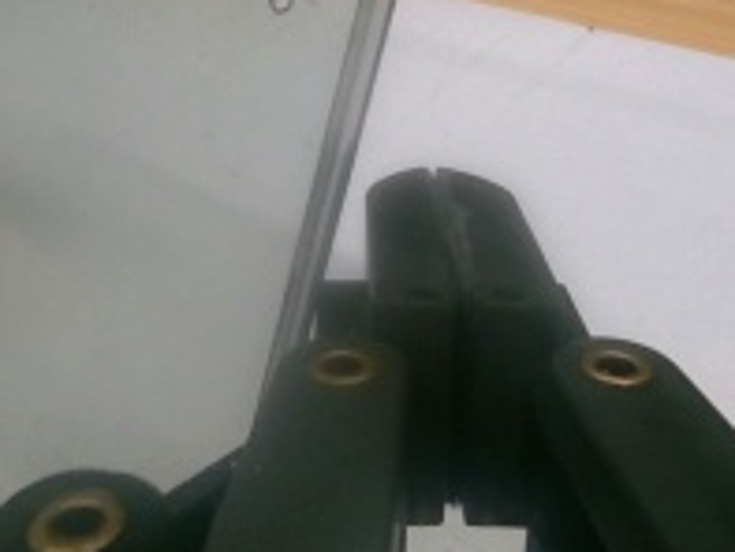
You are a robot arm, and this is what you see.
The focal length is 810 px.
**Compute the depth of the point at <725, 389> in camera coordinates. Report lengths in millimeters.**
~197 mm

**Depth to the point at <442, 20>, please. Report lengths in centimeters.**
~34.6 cm

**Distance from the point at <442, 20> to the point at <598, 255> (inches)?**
~6.2 in

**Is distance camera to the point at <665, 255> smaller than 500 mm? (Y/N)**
Y

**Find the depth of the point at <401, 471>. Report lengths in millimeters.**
~62 mm

